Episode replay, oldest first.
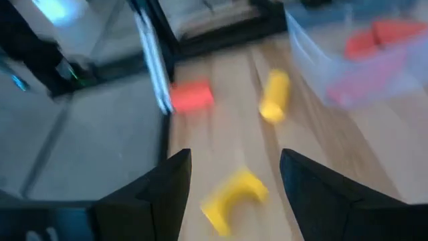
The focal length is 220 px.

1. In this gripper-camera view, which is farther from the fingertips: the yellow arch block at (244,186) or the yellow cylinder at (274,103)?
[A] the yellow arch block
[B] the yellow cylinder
[B]
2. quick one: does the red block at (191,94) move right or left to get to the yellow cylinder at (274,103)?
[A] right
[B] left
[A]
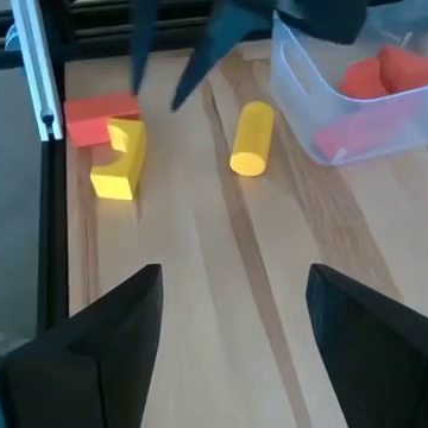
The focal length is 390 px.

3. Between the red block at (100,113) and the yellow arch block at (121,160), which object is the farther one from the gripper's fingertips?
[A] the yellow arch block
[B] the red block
[B]
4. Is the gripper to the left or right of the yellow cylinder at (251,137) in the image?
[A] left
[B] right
[A]
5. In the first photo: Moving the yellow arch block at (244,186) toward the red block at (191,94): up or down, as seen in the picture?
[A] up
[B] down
[A]
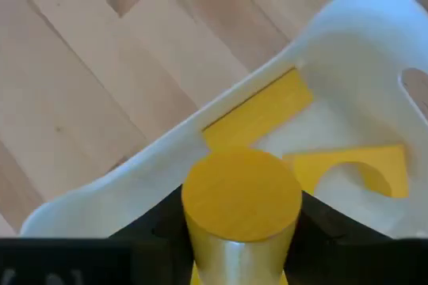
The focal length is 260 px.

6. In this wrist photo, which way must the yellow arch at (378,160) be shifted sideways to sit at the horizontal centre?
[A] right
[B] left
[B]
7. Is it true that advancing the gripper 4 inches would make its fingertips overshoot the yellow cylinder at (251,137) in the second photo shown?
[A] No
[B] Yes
[A]
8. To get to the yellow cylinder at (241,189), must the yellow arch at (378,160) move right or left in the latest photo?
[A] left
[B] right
[A]
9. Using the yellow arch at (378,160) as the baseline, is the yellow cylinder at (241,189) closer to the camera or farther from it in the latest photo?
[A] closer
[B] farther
[A]
